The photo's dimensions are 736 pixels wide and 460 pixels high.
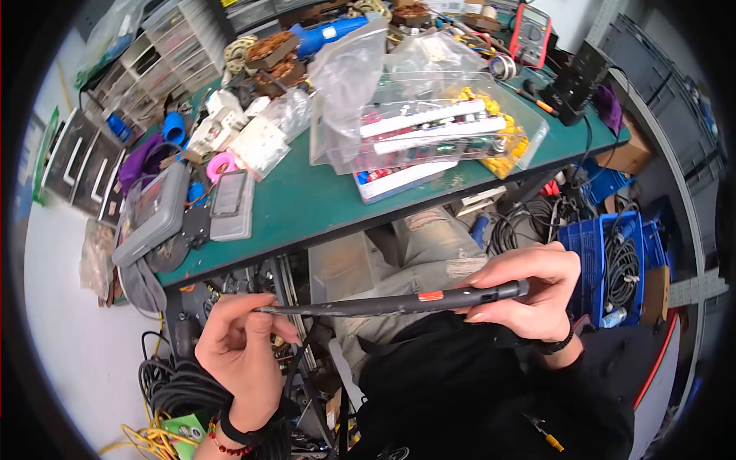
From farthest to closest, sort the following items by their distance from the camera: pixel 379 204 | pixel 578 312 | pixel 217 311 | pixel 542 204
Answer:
pixel 542 204, pixel 578 312, pixel 379 204, pixel 217 311

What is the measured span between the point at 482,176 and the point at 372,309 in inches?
10.01

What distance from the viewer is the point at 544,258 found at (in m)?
0.123

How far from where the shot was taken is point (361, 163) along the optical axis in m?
0.242

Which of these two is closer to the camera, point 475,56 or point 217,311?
point 217,311

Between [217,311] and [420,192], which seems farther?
[420,192]

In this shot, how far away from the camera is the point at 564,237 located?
91.9cm

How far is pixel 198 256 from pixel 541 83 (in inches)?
29.47

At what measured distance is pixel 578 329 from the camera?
0.607 m

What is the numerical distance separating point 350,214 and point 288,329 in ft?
0.533

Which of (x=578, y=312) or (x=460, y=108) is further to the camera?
(x=578, y=312)

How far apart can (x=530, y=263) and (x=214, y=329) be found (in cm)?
22.0

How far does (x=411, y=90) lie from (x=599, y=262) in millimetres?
1008

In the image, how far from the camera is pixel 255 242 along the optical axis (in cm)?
28.8

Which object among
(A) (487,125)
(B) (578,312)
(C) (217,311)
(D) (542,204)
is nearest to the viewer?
(C) (217,311)

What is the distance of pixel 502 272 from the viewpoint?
12.6 centimetres

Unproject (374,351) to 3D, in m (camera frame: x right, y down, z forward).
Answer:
(-0.002, 0.229, 0.385)

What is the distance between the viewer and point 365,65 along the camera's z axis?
7.05 inches

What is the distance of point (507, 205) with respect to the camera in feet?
3.371

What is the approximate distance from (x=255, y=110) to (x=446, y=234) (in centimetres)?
46.1

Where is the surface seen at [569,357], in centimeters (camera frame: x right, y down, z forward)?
(29.4, 20.1, 22.0)

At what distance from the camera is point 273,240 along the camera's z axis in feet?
0.947

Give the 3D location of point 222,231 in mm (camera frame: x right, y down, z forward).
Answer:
(-205, 9, 269)
